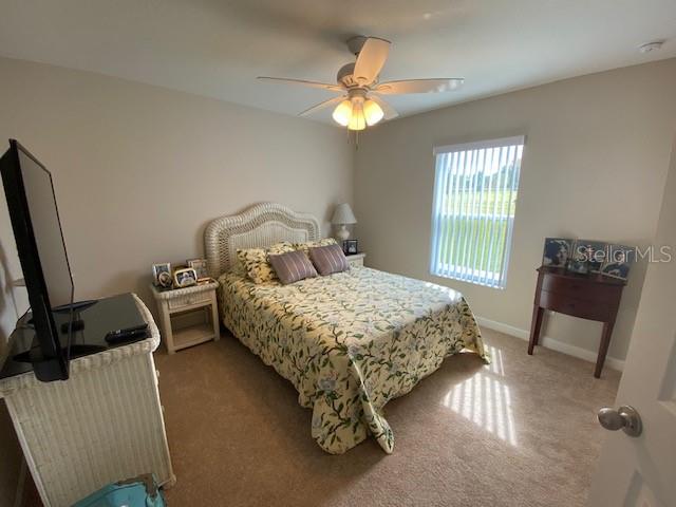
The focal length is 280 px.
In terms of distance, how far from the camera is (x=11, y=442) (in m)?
1.40

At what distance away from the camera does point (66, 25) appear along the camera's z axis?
5.24ft

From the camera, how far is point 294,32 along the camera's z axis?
1.66m

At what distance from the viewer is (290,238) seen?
3510 millimetres

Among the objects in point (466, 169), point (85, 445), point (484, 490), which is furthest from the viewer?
point (466, 169)

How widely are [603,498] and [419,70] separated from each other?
8.13 ft

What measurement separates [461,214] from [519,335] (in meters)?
1.36

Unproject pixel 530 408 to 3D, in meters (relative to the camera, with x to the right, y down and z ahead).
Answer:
(1.31, 1.05, 1.93)

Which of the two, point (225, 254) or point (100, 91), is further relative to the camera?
point (225, 254)

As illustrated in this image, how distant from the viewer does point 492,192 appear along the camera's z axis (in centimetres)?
287

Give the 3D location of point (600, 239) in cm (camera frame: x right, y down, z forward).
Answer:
(215, -12, 232)

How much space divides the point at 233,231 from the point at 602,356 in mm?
3445

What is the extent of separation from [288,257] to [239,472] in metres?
1.73

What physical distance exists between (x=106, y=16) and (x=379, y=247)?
331cm

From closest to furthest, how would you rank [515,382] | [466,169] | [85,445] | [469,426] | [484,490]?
[85,445] → [484,490] → [469,426] → [515,382] → [466,169]

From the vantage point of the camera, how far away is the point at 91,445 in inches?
46.4

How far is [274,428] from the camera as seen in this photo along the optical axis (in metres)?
1.76

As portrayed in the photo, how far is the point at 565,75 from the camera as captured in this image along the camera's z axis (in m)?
2.28

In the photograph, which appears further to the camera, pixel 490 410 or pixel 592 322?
pixel 592 322

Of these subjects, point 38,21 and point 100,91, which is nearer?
point 38,21

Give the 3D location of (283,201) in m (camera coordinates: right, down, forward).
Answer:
(-0.67, -0.64, 3.47)

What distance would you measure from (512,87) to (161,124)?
3.16 m

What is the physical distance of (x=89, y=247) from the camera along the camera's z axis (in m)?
2.35
